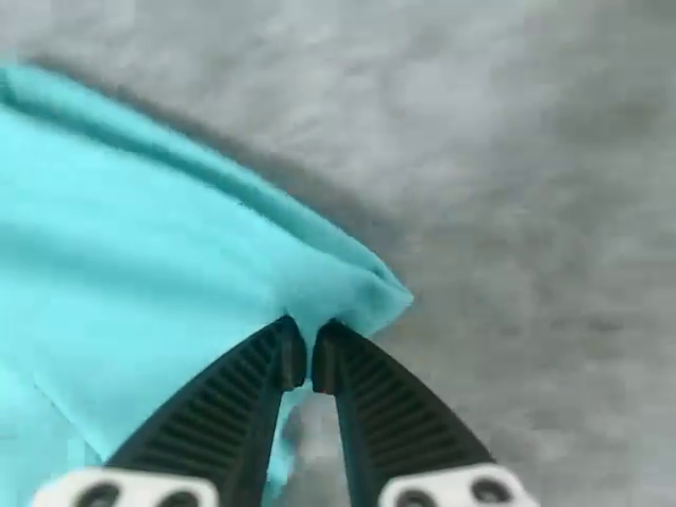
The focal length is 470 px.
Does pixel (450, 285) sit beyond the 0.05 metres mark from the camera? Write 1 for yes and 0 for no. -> 1
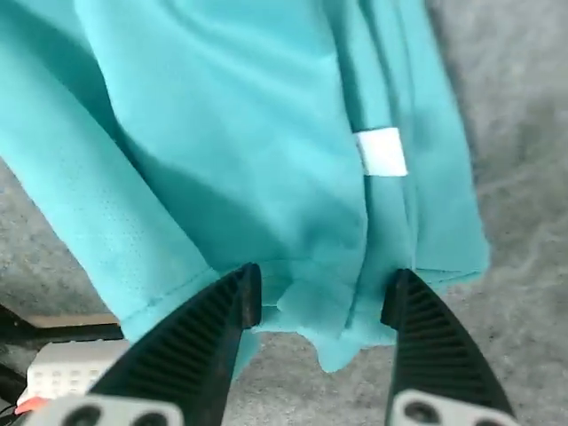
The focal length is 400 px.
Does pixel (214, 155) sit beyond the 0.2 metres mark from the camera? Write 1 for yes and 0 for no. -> 0
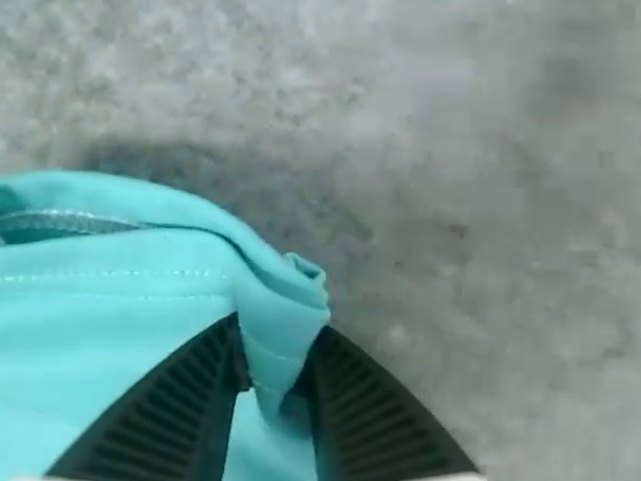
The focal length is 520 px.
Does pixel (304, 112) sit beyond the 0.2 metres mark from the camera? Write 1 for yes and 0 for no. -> 0
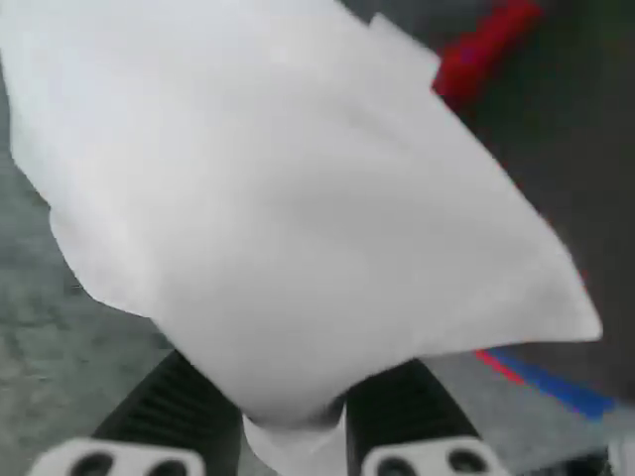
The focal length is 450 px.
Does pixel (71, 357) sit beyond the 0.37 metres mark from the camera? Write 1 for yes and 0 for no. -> 0
